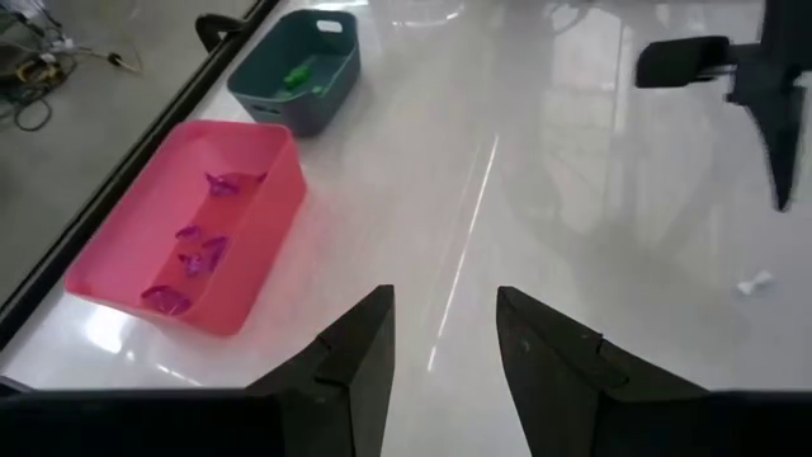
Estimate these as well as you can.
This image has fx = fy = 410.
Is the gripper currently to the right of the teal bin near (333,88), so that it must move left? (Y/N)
Y
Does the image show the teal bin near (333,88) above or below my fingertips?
above
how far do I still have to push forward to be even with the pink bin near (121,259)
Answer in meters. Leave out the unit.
0.217
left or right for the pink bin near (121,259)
left
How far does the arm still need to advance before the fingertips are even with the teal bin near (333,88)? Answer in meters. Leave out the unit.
0.366
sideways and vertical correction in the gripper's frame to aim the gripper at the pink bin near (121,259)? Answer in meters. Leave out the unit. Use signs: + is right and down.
-0.254, 0.083
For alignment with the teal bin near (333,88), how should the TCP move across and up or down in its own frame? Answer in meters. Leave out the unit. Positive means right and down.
-0.093, -0.051
